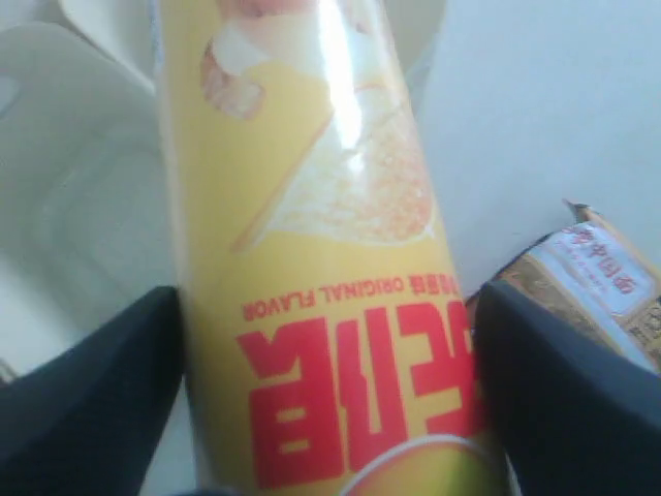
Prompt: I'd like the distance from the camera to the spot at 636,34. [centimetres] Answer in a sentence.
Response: The z-distance from the camera to the spot at 636,34 is 43.3 centimetres.

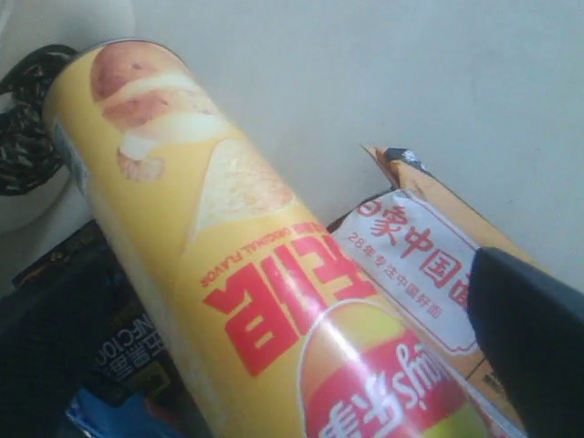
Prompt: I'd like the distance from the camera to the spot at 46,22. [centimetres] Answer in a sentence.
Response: The z-distance from the camera to the spot at 46,22 is 16.4 centimetres.

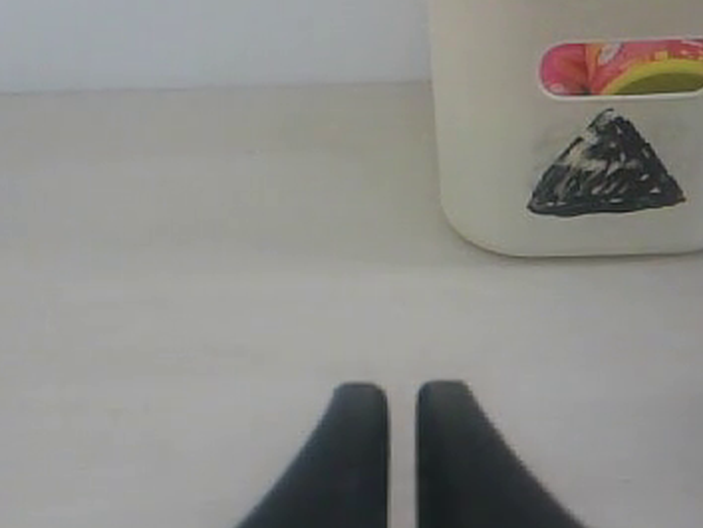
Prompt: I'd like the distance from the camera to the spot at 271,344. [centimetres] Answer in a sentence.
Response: The z-distance from the camera to the spot at 271,344 is 45.4 centimetres.

